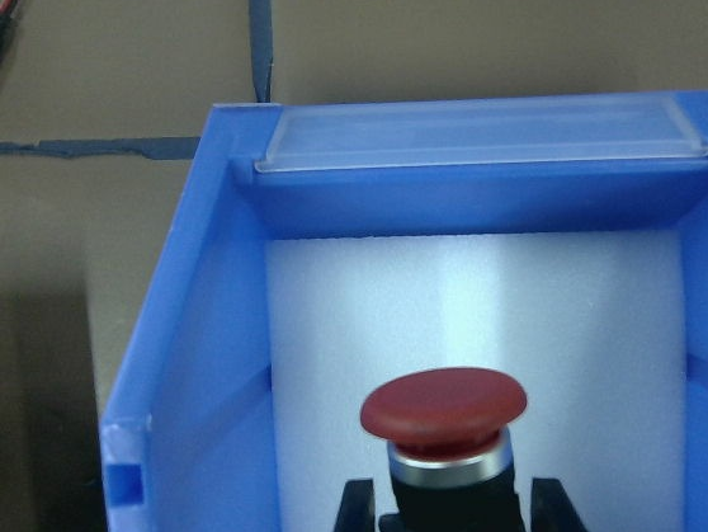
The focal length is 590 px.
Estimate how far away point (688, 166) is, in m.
0.205
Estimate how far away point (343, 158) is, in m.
0.206
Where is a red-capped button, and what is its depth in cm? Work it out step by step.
Pixel: (438, 414)
Edge pixels: (360, 412), (520, 412)
Size in pixels = 520 - 360 = 160 px
Physical size ≈ 3.9 cm
Depth = focal length × physical size / size in pixels = 590 × 3.9 / 160 = 14.4 cm
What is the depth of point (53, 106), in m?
0.273
